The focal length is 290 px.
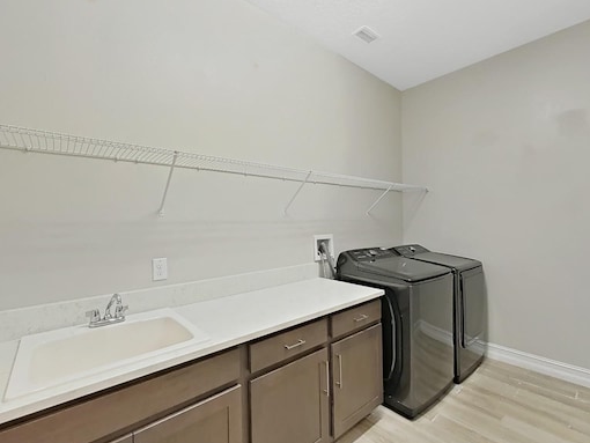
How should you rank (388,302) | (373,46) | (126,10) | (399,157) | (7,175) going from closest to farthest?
(7,175) → (126,10) → (388,302) → (373,46) → (399,157)

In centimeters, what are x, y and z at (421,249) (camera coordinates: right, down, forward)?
(133, 30, 320)

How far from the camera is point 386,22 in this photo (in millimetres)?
2271

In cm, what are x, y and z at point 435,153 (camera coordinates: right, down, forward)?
(147, -72, 319)

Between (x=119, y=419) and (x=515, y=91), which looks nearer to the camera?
(x=119, y=419)

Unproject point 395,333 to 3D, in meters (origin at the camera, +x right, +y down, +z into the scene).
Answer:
(0.64, 0.73, 1.95)

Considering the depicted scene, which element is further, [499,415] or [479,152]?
[479,152]

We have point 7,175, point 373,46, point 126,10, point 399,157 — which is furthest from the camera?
point 399,157

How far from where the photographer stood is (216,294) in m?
1.74

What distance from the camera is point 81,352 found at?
3.89 ft

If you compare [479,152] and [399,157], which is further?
[399,157]

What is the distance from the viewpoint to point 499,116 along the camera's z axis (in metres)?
2.79

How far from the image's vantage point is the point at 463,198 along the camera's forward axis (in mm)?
3004

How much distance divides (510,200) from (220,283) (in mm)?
2618

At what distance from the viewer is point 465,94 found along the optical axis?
2985mm

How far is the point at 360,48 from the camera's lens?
2.58 meters

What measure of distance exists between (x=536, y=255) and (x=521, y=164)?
783 mm

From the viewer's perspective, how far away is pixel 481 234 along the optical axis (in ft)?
9.48

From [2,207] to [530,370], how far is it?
376 cm

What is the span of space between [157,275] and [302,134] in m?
1.49

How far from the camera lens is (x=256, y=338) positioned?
124cm

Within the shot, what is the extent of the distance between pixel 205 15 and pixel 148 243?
1.42 meters

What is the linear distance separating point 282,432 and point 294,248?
1180mm
